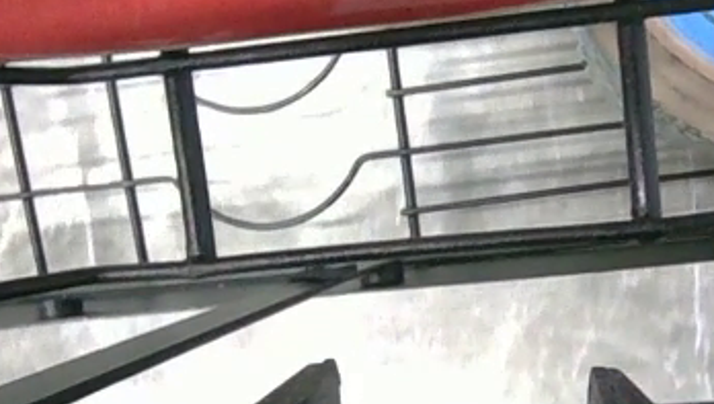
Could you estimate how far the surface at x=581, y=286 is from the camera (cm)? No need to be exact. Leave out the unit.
28
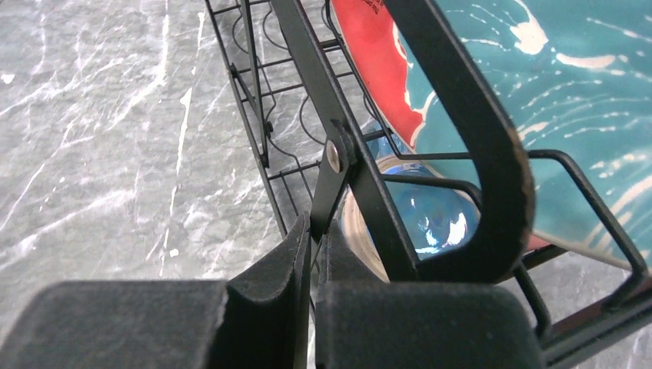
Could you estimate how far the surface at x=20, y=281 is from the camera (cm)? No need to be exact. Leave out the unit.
27
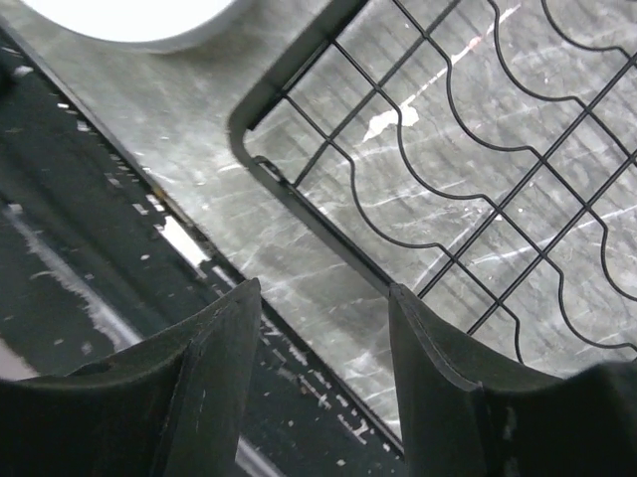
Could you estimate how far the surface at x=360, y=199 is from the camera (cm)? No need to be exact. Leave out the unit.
25
